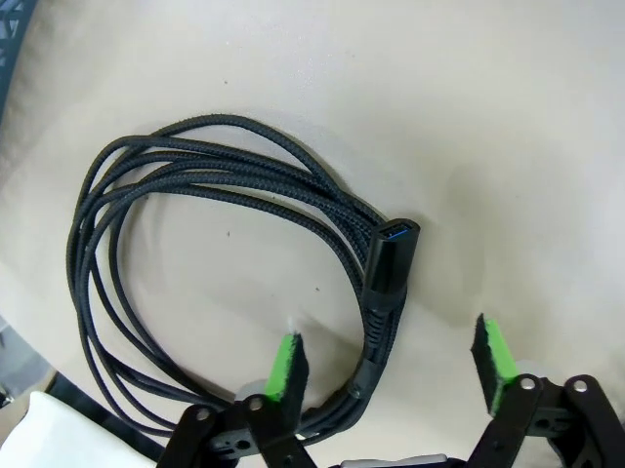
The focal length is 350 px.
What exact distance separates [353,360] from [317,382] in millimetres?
26

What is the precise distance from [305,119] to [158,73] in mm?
67

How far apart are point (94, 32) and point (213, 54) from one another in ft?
0.226

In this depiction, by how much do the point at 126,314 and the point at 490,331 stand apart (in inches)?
7.22

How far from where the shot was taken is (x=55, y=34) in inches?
4.92

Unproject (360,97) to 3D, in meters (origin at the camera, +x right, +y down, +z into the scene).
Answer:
(0.017, -0.052, 0.122)

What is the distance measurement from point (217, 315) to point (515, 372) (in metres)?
0.138

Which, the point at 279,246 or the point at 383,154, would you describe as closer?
the point at 383,154

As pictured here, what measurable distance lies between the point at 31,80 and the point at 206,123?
0.401ft

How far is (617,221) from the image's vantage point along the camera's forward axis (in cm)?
11.8

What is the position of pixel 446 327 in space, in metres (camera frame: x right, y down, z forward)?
(0.062, 0.041, 0.154)

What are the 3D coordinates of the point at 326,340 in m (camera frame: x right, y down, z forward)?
(0.006, 0.049, 0.167)

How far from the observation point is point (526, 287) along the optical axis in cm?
13.9

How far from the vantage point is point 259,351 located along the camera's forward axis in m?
0.178

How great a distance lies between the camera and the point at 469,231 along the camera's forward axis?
0.135 m

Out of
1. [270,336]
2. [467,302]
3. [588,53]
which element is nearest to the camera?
[588,53]

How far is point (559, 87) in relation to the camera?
4.11 inches

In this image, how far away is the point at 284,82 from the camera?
12.4 centimetres

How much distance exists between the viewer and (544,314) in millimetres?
143

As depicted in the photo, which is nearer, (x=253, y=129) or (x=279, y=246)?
(x=253, y=129)

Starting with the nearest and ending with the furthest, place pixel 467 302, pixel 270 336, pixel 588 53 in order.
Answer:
pixel 588 53, pixel 467 302, pixel 270 336

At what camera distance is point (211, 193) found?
143 millimetres
